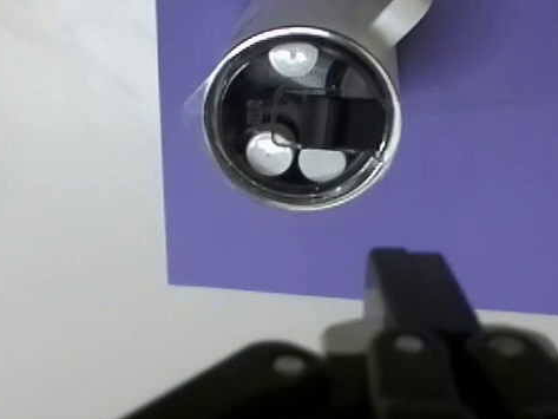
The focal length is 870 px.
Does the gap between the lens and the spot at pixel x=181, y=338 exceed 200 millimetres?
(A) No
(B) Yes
(B) Yes
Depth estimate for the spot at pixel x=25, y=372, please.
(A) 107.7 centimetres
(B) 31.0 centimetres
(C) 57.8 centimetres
(C) 57.8 centimetres
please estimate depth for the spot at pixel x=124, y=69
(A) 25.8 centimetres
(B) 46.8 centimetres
(B) 46.8 centimetres
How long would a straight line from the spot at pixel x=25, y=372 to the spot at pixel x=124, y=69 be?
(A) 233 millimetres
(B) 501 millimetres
(A) 233 millimetres
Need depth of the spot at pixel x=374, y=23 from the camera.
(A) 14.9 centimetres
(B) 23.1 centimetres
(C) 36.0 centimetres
(C) 36.0 centimetres
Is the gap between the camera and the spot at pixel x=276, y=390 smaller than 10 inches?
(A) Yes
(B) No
(A) Yes
